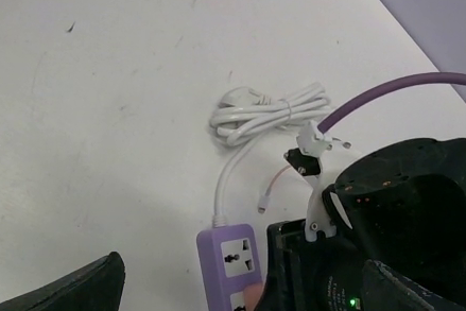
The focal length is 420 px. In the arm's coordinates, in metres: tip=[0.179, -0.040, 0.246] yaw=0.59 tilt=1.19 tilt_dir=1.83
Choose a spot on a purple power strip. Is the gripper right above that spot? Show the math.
Purple power strip: pixel (228, 249)
Spot straight below the gripper: (70, 282)
Offset right in the image ≈ 0.130 m
Offset up in the image ≈ 0.034 m
Image right, in the arm's axes = (cos(yaw), sin(yaw)) = (cos(0.59), sin(0.59)) = (0.831, 0.556)
Image up, in the arm's axes = (-sin(yaw), cos(yaw)) = (-0.556, 0.831)
Move = offset right · image right + offset up · image up = 0.130 · (0.831, 0.556) + 0.034 · (-0.556, 0.831) = (0.089, 0.101) m
Target = tip + move = (0.179, -0.040) + (0.089, 0.101) = (0.268, 0.061) m
Length of the move = √(0.089² + 0.101²) = 0.135 m
Lined up (within 0.02 m)? 0.135 ≥ 0.02, so no
